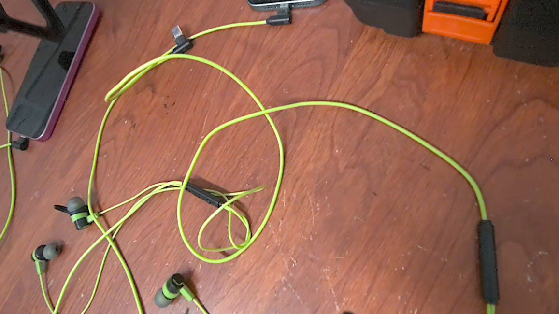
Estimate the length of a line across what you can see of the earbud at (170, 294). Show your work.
Real size ≈ 2.4 cm
Endpoints: (155, 304), (186, 285)
Size in the image = √((186 − 155)² + (304 − 285)²) = 36 px
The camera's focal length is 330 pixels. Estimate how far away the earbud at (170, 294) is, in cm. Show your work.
Distance from the camera = focal length × real size ÷ size in the image = 330 × 2.4 ÷ 36 = 22.0 cm
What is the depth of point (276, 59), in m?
0.24
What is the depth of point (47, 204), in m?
0.29
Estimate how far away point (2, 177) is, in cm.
32.4
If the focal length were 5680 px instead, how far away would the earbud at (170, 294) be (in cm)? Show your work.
Distance from the camera = focal length × real size ÷ size in the image = 5680 × 2.4 ÷ 36 = 378.7 cm
